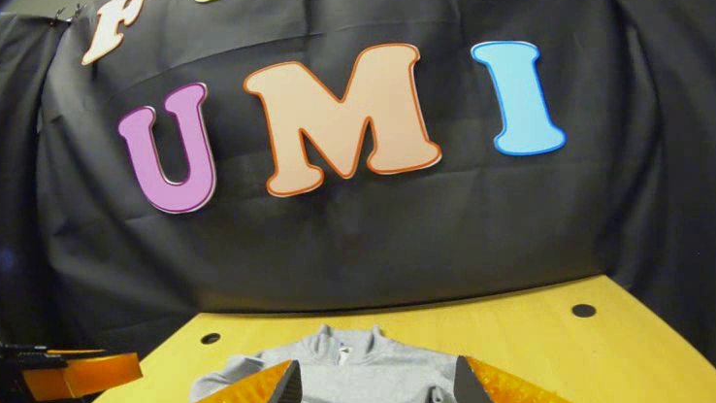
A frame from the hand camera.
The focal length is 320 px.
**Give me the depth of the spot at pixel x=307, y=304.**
about 665 mm

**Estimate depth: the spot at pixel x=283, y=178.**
about 622 mm

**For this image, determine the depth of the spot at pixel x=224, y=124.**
about 607 mm

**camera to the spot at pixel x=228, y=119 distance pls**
about 605 mm

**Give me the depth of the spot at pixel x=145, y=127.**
about 561 mm

